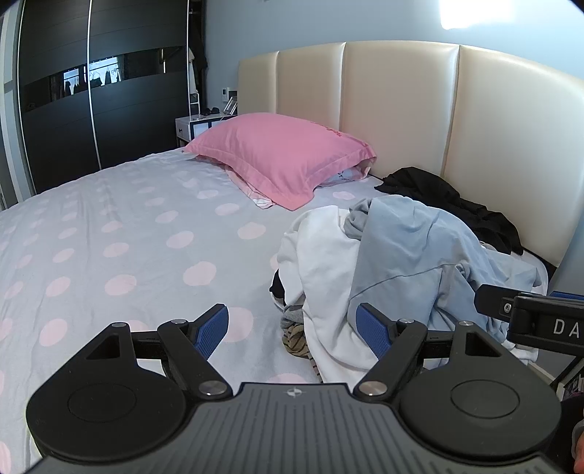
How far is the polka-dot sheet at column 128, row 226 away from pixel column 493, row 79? 41.3 in.
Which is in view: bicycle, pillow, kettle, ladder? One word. Pillow
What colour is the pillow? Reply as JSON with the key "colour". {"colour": "pink"}
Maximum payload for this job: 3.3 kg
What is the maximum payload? The maximum payload is 3.3 kg.
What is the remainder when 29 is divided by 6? The remainder is 5
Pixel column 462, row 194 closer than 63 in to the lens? Yep.
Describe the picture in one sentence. A black two-fingered gripper is held over a bed with a spotted sheet, a pillow, a heap of clothes and a padded headboard.
